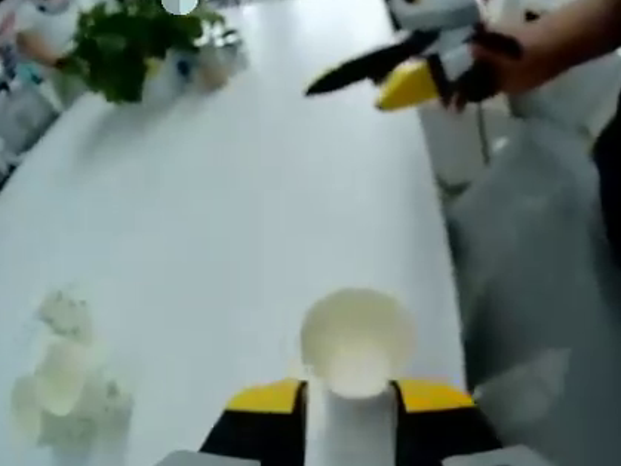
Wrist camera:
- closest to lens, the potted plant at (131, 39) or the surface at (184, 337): surface at (184, 337)
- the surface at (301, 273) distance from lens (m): 0.325
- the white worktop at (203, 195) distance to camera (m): 0.423
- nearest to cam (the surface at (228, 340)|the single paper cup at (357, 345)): single paper cup at (357, 345)
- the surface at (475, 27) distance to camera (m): 0.209
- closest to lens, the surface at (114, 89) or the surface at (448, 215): surface at (448, 215)
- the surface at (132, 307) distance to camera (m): 0.324
